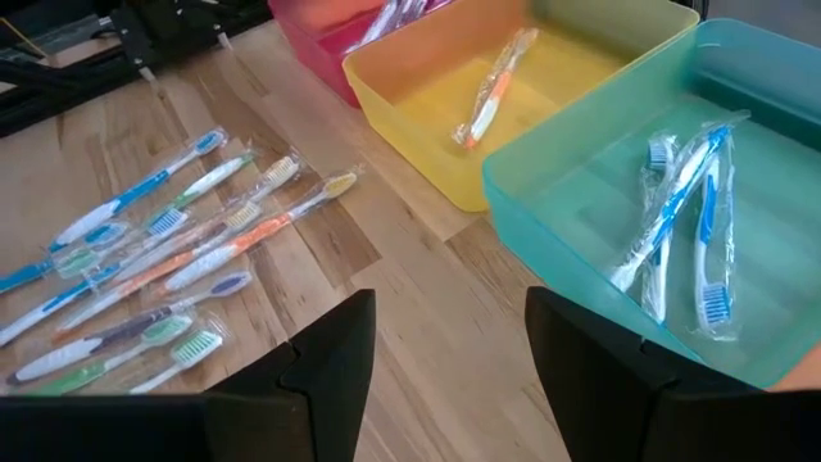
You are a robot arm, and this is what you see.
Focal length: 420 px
If a flash went off at the camera, which object would its light reach last, the green toothbrush @ <169, 327> or the blue toothbrush @ <209, 141>? Answer: The blue toothbrush.
Sweeping a ruler's edge top-to-bottom across the picture, which object does it meet first, the green toothbrush @ <169, 327> or the blue toothbrush @ <209, 141>? Answer: The blue toothbrush.
Reading the photo row by row from the bottom, which of the blue toothbrush @ <209, 141> or the green toothbrush @ <169, 327> would you reach first? Answer: The green toothbrush.
If the camera moved only as far as the blue toothbrush @ <209, 141> is away, would it still fall short of the green toothbrush @ <169, 327>? Answer: No.
